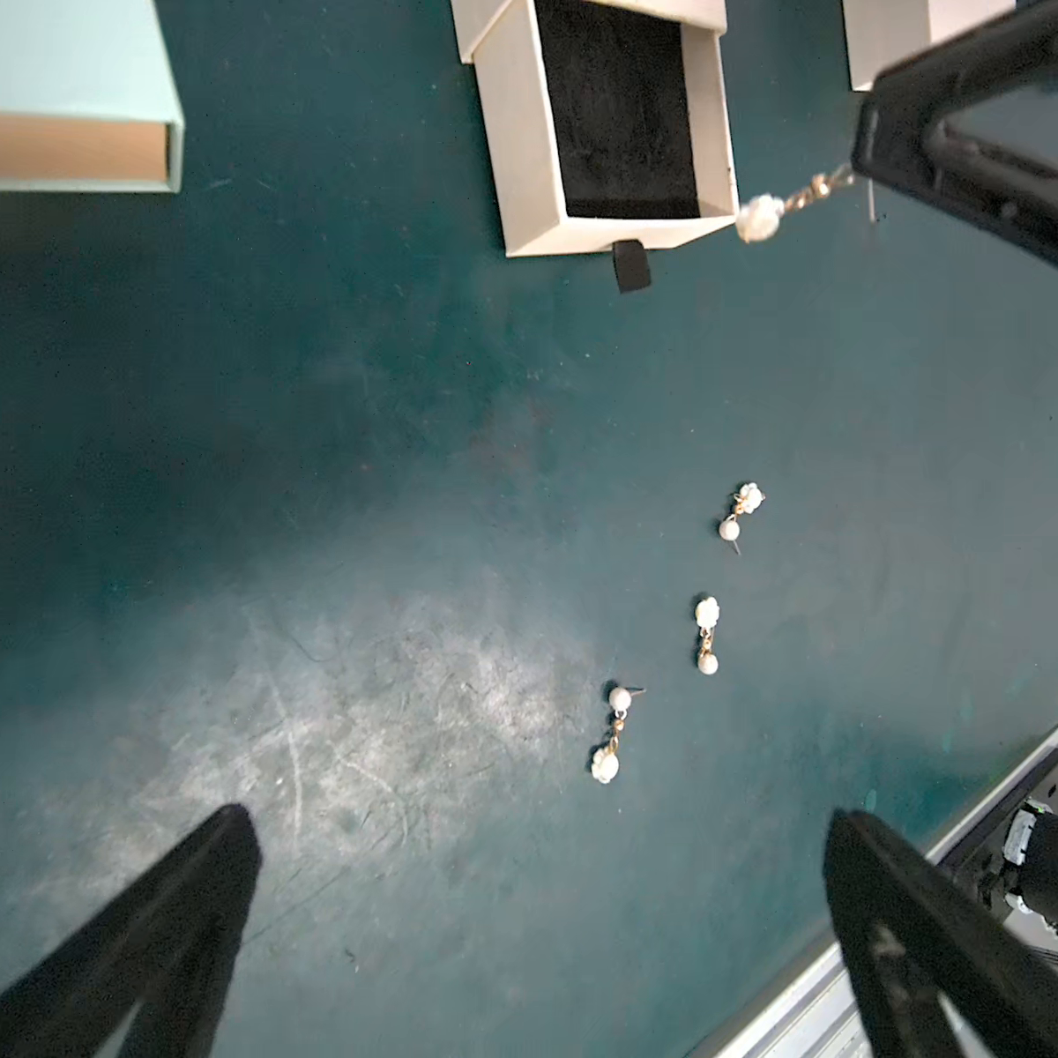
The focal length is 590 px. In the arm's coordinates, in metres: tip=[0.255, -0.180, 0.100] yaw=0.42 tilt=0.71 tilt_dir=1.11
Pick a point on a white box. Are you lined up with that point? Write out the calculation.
White box: at (531, 167)
Spot straight below the gripper: (374, 693)
Offset right in the picture ≈ 0.039 m
Offset up in the picture ≈ 0.139 m
Picture right, in the arm's axes = (cos(yaw), sin(yaw)) = (cos(0.42), sin(0.42)) = (0.913, 0.408)
Picture up, in the arm's axes = (-sin(yaw), cos(yaw)) = (-0.408, 0.913)
Move = offset right × picture right + offset up × picture up = 0.039 × (0.913, 0.408) + 0.139 × (-0.408, 0.913) = (-0.021, 0.143) m
New position = tip + move = (0.255, -0.180) + (-0.021, 0.143) = (0.234, -0.037) m
Length of the move = √((-0.021)² + 0.143²) = 0.145 m
Lined up (within 0.02 m)? 0.145 ≥ 0.02, so no
